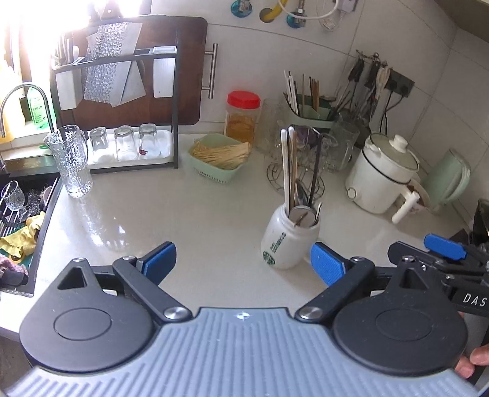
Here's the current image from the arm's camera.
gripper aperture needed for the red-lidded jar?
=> 3.4 inches
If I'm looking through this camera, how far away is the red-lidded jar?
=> 22.9 inches
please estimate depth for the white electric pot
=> 19.6 inches
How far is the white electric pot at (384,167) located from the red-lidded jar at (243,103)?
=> 15.9 inches
